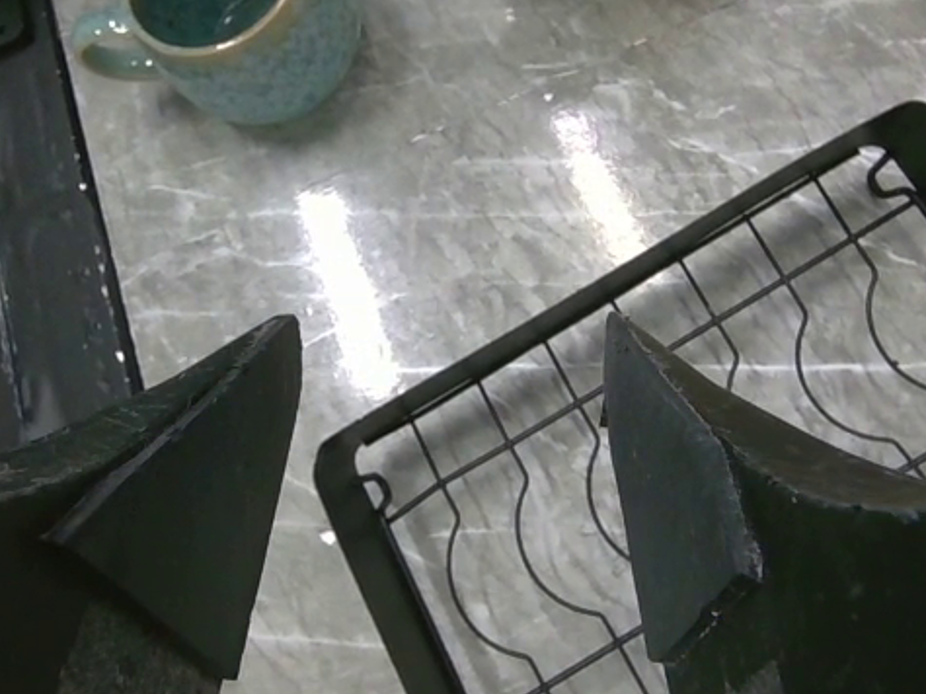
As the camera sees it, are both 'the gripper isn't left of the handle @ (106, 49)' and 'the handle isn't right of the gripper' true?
yes

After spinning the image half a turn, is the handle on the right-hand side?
yes

